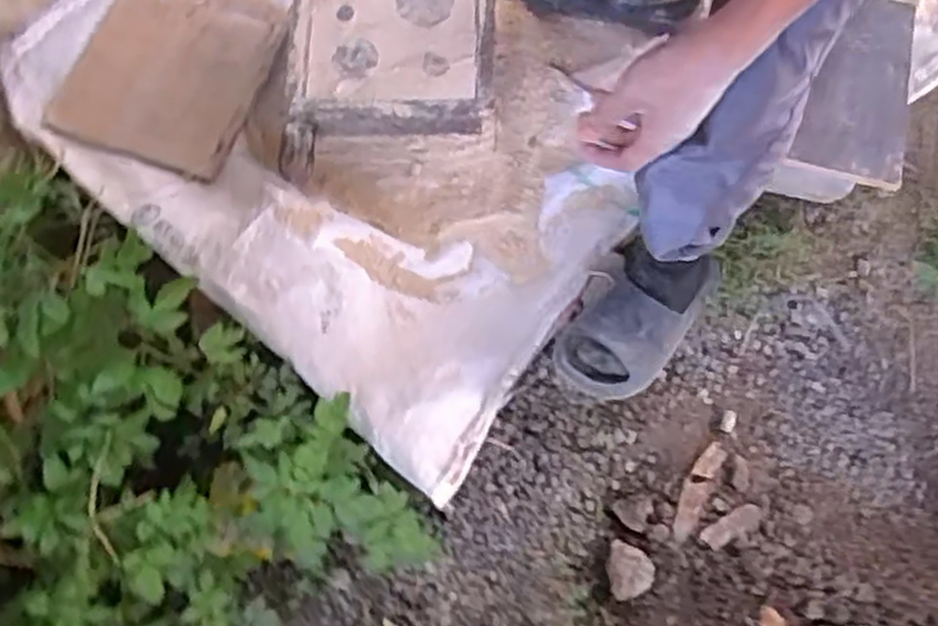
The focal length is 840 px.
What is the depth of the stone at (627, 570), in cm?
92.8
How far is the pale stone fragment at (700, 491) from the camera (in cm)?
96.2
